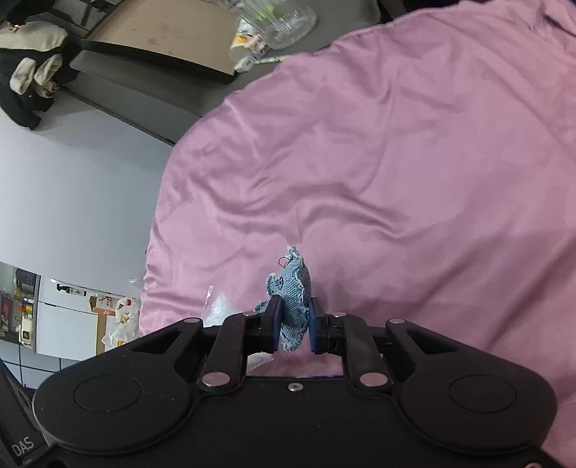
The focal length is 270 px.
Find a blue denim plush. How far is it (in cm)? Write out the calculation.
Pixel: (292, 285)
Edges: (288, 246), (288, 350)
Apparent size = 350 - 246 = 104 px
True size ≈ 5.8 cm
Depth = focal length · true size / apparent size = 270 · 5.8 / 104 = 15.1 cm
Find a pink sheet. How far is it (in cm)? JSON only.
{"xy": [410, 153], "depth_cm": 18.7}
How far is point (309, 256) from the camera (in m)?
0.226
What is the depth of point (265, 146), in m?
0.305
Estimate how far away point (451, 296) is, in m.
0.144
